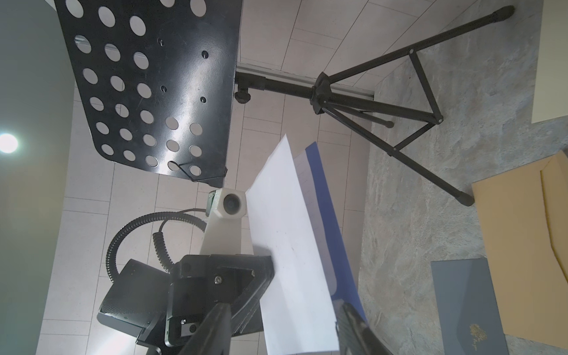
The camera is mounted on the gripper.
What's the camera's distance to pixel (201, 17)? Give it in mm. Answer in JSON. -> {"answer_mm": 323}
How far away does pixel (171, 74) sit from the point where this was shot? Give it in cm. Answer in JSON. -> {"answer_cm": 36.6}
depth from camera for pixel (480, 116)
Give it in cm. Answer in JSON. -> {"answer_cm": 40.5}
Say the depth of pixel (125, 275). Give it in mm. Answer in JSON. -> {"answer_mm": 246}
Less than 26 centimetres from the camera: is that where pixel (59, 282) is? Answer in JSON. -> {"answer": false}
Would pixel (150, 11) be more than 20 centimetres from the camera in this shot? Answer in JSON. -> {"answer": true}
